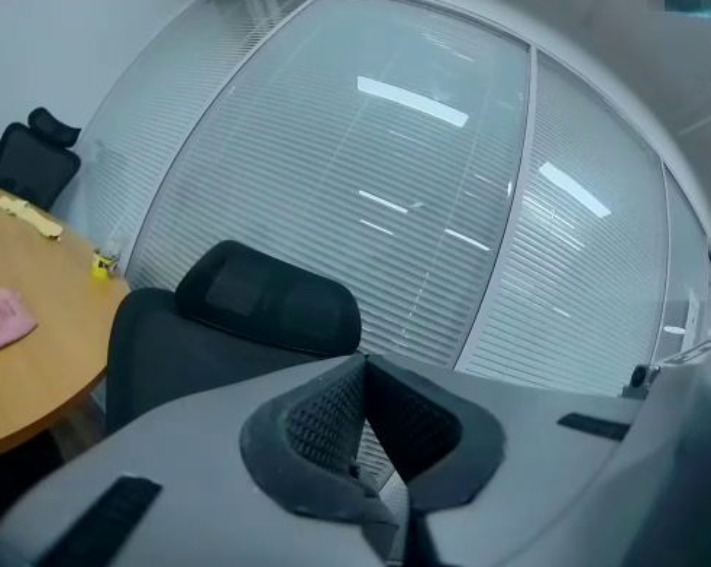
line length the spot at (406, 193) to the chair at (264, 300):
441 millimetres
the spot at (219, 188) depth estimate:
551 millimetres
